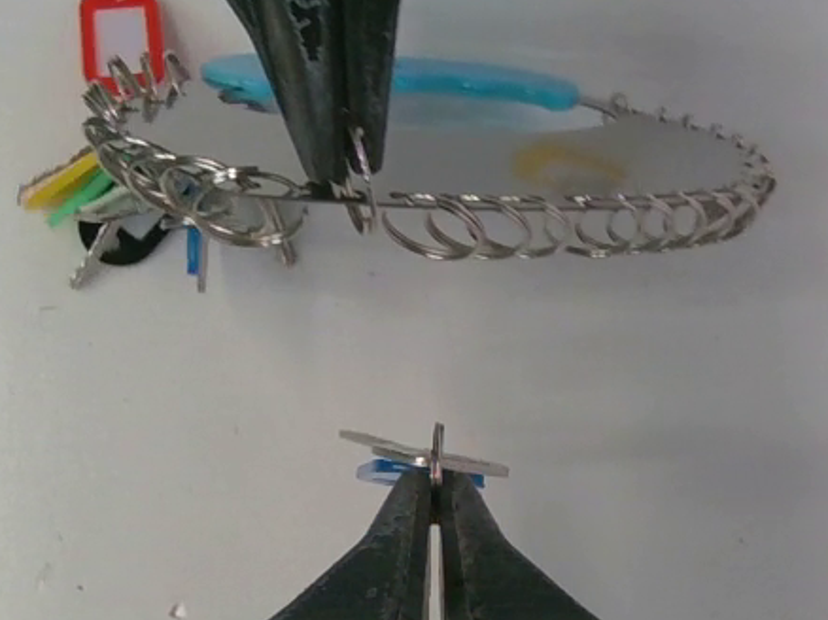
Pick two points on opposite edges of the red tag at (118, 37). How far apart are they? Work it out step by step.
Real size ≈ 2.4 cm
Opposite edges: (81, 41), (164, 34)
Size in pixels = √((164 − 81)² + (41 − 34)²) = 83 px
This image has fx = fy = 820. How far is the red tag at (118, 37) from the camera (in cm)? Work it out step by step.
Depth = focal length × real size / size in pixels = 820 × 2.4 / 83 = 23.7 cm
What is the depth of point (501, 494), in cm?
26.6
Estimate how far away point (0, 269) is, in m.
0.232
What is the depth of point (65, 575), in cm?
23.3
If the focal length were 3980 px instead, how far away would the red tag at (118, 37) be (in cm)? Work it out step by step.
Depth = focal length × real size / size in pixels = 3980 × 2.4 / 83 = 115.1 cm
